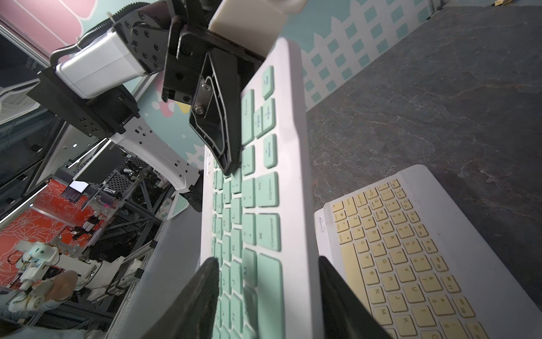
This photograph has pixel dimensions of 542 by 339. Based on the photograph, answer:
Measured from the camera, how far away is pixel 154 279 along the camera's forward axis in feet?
2.035

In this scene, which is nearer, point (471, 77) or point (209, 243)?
point (209, 243)

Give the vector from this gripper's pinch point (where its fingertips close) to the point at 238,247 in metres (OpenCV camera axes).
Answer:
(-0.016, -0.008, 0.010)

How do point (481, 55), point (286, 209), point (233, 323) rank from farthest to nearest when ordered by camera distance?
point (481, 55) > point (233, 323) > point (286, 209)

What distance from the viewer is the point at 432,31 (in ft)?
1.478

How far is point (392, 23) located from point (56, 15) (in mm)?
991

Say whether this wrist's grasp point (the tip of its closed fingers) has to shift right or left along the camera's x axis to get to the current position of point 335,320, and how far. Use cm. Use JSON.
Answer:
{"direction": "right", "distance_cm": 2.1}

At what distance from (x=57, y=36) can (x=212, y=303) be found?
0.907m

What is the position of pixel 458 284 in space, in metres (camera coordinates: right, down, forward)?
(0.174, 0.101, 0.171)

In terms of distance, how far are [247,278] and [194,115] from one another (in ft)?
0.393

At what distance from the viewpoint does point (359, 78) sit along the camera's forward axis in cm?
54.5

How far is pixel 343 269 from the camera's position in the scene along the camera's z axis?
9.61 inches

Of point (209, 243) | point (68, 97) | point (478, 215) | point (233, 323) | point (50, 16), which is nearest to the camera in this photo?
point (233, 323)

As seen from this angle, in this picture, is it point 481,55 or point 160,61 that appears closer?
point 160,61

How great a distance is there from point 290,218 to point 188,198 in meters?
0.476

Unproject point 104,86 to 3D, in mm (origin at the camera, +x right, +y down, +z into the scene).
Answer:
(-254, -113, 296)

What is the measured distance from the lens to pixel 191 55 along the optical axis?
14.0 centimetres

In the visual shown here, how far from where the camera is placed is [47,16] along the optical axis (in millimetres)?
554

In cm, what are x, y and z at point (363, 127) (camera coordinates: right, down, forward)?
(21.3, -7.6, 41.5)

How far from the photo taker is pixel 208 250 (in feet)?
0.526

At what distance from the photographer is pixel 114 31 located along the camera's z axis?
0.736 feet

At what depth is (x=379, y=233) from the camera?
0.239m

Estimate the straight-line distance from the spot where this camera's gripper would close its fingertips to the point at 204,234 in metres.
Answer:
0.097

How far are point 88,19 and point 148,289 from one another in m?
0.787

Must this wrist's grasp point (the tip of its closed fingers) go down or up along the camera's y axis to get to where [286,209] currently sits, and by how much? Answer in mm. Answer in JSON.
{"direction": "up", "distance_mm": 34}

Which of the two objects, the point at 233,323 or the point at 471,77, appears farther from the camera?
the point at 471,77

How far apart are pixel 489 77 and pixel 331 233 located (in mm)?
335
